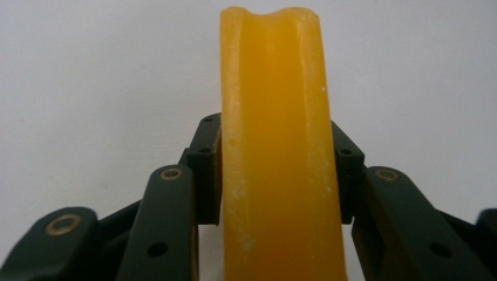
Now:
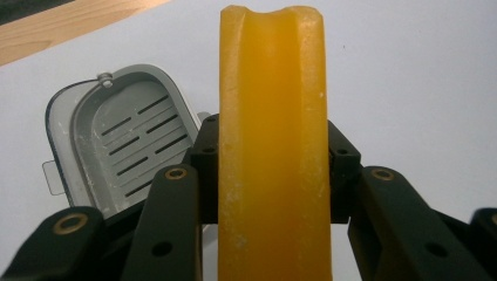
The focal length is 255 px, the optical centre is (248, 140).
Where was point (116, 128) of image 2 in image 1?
out of view
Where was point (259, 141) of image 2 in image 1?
moved
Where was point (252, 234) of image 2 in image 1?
moved
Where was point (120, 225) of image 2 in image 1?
on the gripper
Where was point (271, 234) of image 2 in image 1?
moved
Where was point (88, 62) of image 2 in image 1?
out of view
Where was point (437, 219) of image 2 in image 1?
on the gripper
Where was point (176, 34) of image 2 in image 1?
out of view
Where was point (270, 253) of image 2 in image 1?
moved
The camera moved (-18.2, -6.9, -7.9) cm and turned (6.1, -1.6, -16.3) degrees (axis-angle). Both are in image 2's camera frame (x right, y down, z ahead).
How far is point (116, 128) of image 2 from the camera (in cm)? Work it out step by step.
Match in image 1: out of view, so can't triangulate
Depth ≈ 18.0 cm
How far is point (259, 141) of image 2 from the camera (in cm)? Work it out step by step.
Match in image 1: it moved, so can't triangulate
Depth ≈ 7.2 cm
